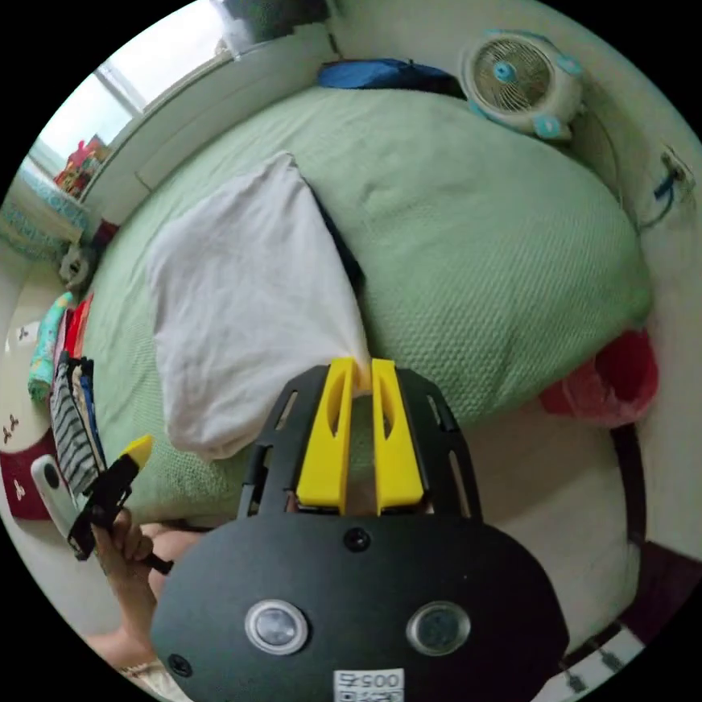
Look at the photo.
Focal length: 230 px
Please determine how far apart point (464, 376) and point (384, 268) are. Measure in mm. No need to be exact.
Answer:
The Euclidean distance from point (464, 376) to point (384, 268) measures 136 mm.
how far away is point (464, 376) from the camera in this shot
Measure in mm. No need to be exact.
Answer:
Point (464, 376) has a depth from the camera of 190 mm.
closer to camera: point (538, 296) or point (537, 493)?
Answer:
Of point (538, 296) and point (537, 493), nearest the camera position is point (538, 296).
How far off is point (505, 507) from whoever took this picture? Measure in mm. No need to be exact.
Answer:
Judging by eye, point (505, 507) is 479 mm from the camera.
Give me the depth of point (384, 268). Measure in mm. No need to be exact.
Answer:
The distance from the camera to point (384, 268) is 229 mm.
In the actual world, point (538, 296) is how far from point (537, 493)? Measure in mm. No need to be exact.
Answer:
Point (537, 493) lies at a distance from point (538, 296) of about 695 mm.
